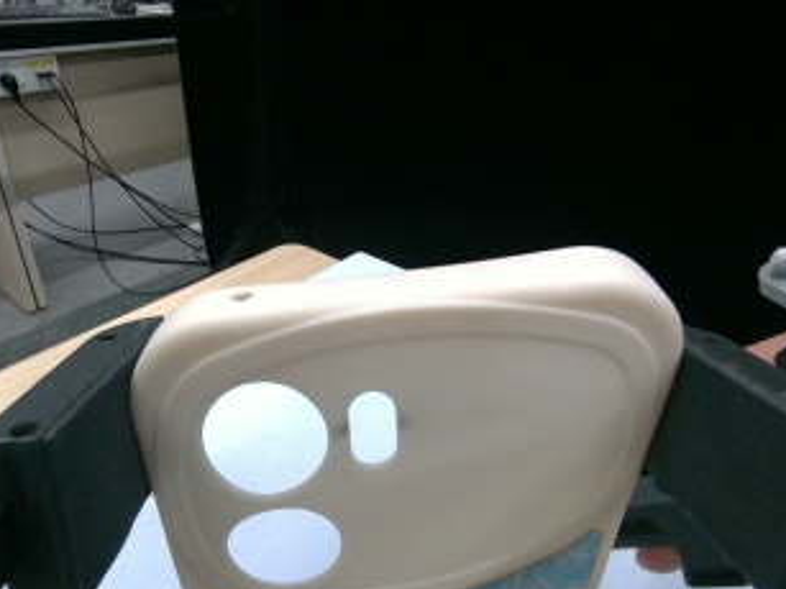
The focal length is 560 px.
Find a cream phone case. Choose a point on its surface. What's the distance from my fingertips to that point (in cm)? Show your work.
Where the fingertips would meet: at (399, 344), depth: about 11.4 cm
Cream phone case: at (339, 451), depth: about 8.5 cm
Forward = object depth - fingertip depth = 8.5 - 11.4 = -2.9 cm
Right of the fingertips: about -1.2 cm
Down from the fingertips: about 1.5 cm
Total distance = sqrt(forward^2 + right^2 + down^2) = sqrt((-2.9)^2 + (-1.2)^2 + 1.5^2) = 3.5 cm
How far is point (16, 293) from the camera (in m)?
1.608
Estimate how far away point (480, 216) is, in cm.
108.5
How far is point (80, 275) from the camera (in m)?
1.778
